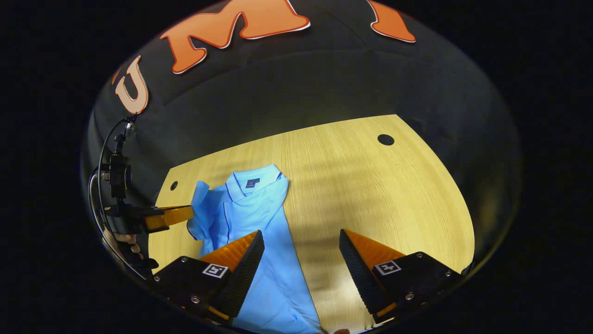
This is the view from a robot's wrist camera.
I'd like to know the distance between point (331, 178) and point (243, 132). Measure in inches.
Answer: 13.7 in
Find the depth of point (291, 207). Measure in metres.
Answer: 0.319 m
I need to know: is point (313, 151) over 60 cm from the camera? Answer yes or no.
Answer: no
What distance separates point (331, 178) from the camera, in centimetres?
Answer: 34.4 cm
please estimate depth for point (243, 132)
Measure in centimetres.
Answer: 48.5 cm
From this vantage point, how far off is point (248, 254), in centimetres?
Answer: 9.5 cm
